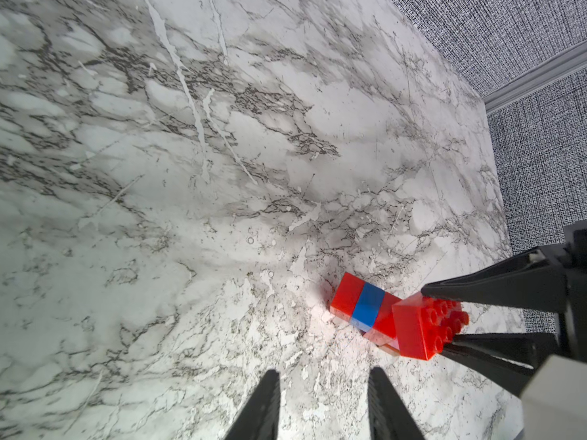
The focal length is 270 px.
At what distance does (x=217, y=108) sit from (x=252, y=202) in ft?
0.244

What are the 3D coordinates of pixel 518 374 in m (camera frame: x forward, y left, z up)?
(0.130, -0.122, -0.079)

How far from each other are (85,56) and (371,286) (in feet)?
0.783

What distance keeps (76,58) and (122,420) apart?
7.64 inches

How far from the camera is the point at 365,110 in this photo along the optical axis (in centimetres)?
33.4

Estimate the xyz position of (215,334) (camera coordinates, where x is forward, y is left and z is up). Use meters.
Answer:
(0.182, 0.051, -0.072)

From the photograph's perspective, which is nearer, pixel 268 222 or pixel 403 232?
pixel 268 222

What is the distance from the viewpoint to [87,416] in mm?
142

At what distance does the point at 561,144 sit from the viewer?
0.568 meters

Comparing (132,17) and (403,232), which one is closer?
(132,17)

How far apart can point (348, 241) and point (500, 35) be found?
1.904 feet

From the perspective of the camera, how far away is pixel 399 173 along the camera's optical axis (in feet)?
1.146

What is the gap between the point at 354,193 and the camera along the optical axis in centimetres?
29.0

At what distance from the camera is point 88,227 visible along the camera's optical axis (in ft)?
0.522

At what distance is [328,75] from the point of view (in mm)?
305

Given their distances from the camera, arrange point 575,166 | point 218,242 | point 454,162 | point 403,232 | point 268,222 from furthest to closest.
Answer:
point 575,166 → point 454,162 → point 403,232 → point 268,222 → point 218,242

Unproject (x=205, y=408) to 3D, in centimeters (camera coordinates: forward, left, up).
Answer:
(16.9, 5.4, -11.1)

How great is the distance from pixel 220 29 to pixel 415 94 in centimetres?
32.4

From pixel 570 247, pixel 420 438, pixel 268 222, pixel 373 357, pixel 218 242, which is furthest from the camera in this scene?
pixel 373 357

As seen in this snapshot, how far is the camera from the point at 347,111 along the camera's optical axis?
0.311 m

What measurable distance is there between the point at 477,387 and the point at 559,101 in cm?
65.6

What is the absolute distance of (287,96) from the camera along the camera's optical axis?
10.35 inches

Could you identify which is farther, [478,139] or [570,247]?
[478,139]
